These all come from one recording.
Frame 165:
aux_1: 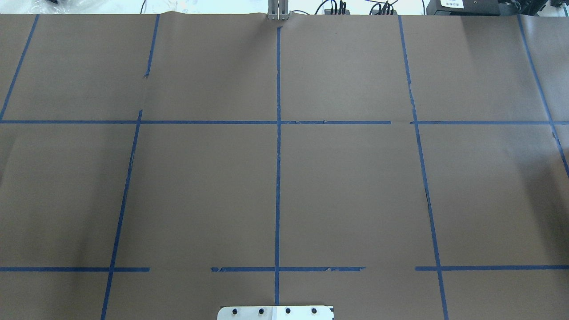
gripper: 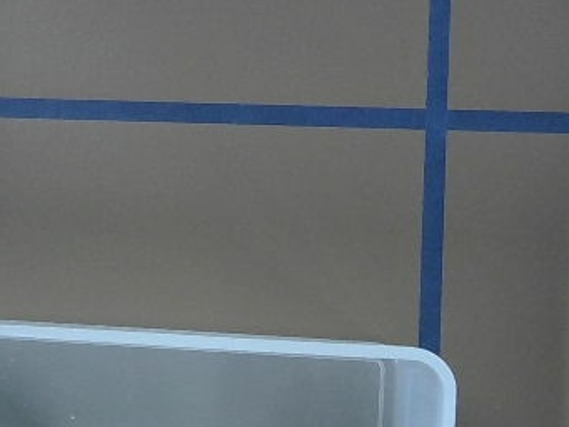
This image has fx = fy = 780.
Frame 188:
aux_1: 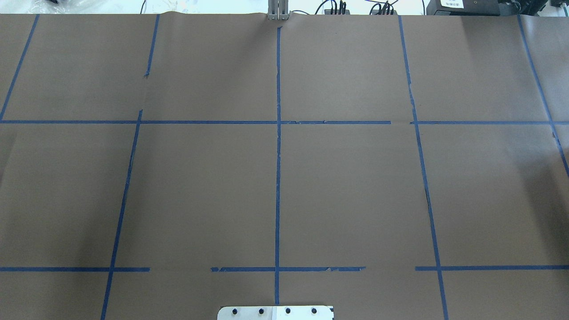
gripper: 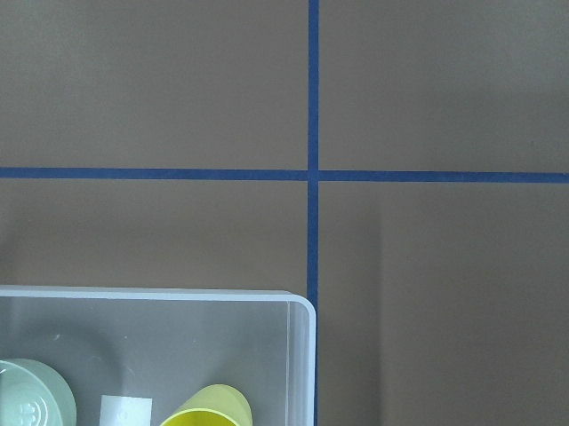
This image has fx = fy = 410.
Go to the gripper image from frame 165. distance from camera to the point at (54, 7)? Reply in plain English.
It's about 37.9 centimeters away.
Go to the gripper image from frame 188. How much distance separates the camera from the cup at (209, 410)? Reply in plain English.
It's 28.3 centimeters away.
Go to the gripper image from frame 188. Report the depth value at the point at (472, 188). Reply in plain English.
Somewhere near 38.0 centimeters.
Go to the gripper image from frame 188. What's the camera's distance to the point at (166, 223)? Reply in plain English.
It's about 37.7 centimeters away.
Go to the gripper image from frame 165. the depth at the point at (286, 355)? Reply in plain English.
Roughly 36.1 centimeters from the viewpoint.
